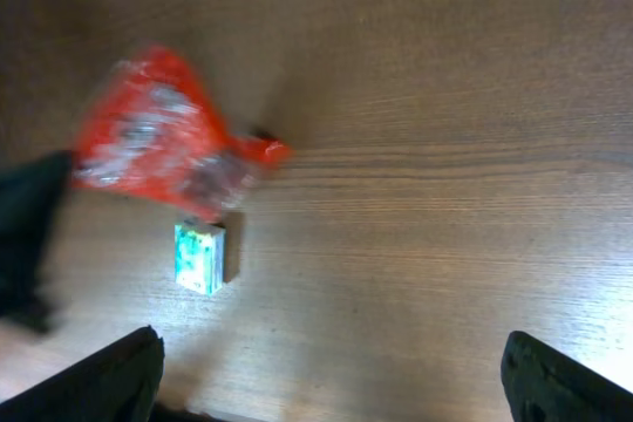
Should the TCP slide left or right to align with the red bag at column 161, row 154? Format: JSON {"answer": "left"}
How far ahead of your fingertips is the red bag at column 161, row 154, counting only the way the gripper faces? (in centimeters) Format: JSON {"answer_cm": 19.1}
